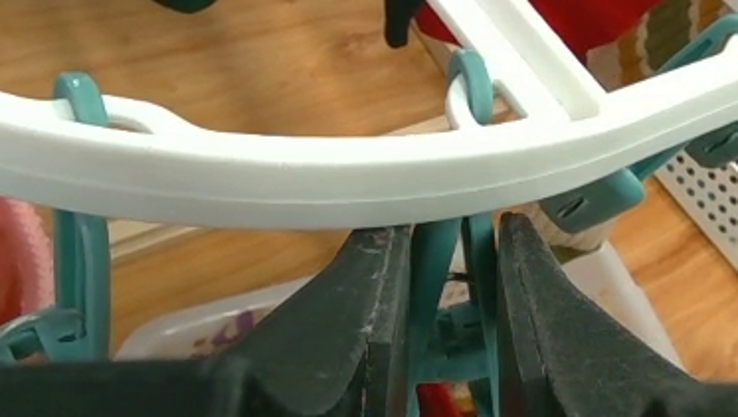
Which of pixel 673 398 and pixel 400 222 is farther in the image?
pixel 400 222

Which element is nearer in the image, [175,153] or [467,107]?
[175,153]

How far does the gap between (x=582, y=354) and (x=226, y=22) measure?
2.165 feet

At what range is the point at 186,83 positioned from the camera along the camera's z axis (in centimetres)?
66.5

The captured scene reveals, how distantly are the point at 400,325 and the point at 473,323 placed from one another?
0.035 meters

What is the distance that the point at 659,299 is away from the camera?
2.416 ft

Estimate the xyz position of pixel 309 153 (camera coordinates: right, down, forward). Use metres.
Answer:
(-0.007, -0.007, 0.113)

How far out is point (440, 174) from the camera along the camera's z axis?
0.119 metres

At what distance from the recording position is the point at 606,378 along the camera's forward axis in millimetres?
77

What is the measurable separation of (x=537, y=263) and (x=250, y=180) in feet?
0.127

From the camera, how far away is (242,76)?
687 mm

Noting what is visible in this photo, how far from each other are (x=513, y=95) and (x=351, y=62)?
2.015 ft

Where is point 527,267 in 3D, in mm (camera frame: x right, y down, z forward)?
(21, 8, 110)

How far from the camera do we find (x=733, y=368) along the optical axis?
0.728 meters

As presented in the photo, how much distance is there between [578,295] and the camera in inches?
3.98

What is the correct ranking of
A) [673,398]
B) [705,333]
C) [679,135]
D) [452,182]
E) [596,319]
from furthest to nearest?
1. [705,333]
2. [679,135]
3. [452,182]
4. [596,319]
5. [673,398]

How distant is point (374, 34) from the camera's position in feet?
2.510
